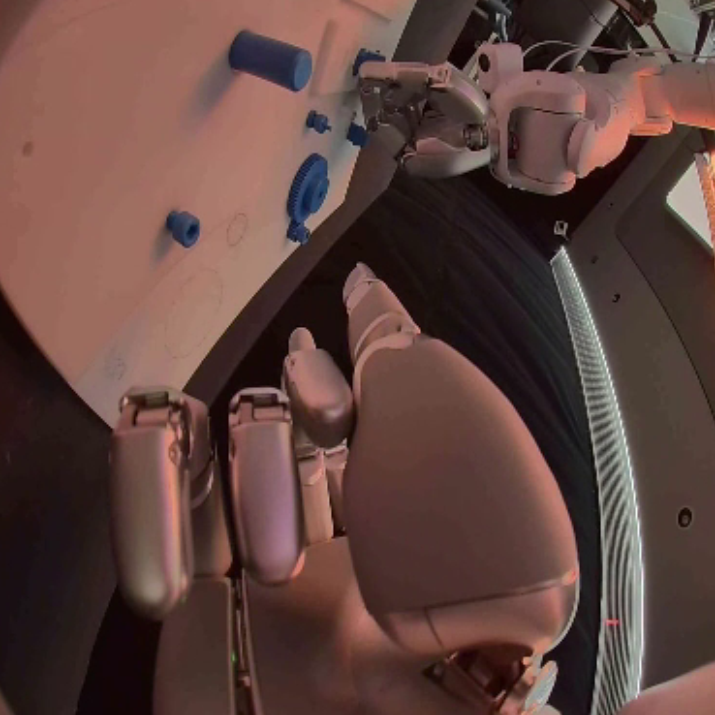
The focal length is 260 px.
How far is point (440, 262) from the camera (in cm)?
120.6
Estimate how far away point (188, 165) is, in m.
0.093
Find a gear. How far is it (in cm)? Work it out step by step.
Position in the image: (312, 185)
Edge pixels: (288, 237), (323, 157)
Apparent size = √((323 − 288)² + (237 − 157)²) = 87 px
Real size ≈ 7.9 cm
Distance = focal length × real size ÷ apparent size = 260 × 7.9 ÷ 87 = 23.6 cm
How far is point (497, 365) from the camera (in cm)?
110.6
